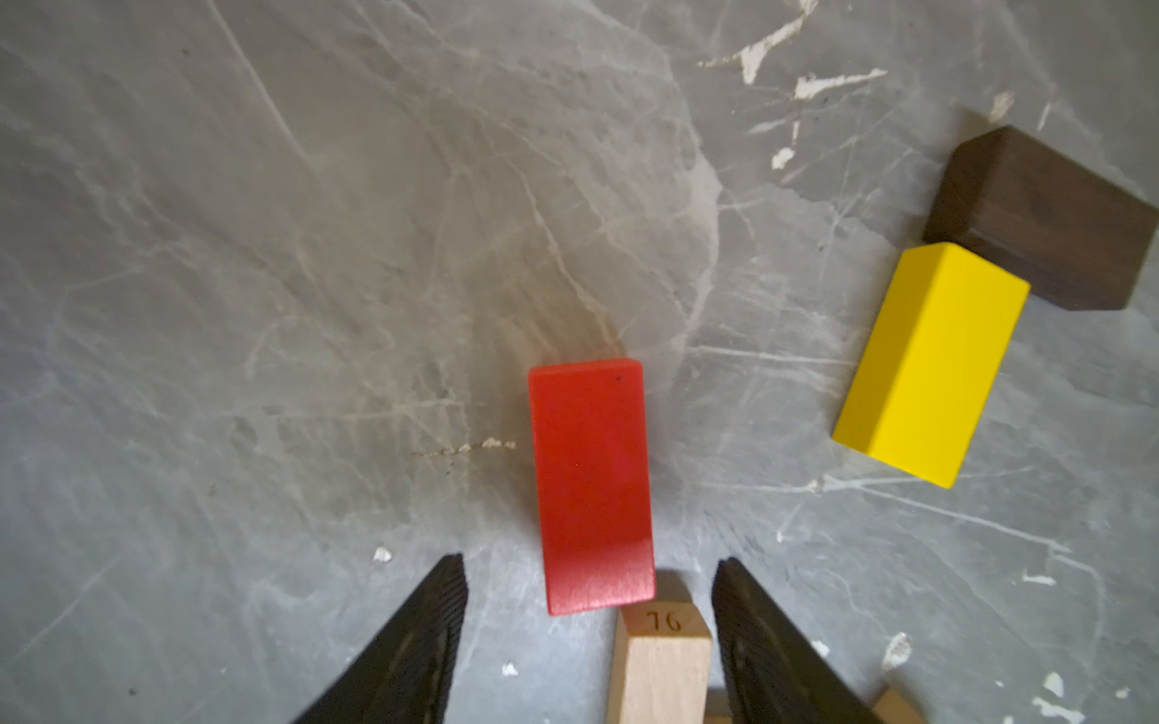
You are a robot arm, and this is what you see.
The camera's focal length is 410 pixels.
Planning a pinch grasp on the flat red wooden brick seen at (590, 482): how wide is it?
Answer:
2.9 cm
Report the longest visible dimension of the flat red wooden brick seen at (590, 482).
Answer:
6.1 cm
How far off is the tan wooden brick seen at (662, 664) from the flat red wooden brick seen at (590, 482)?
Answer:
5.4 cm
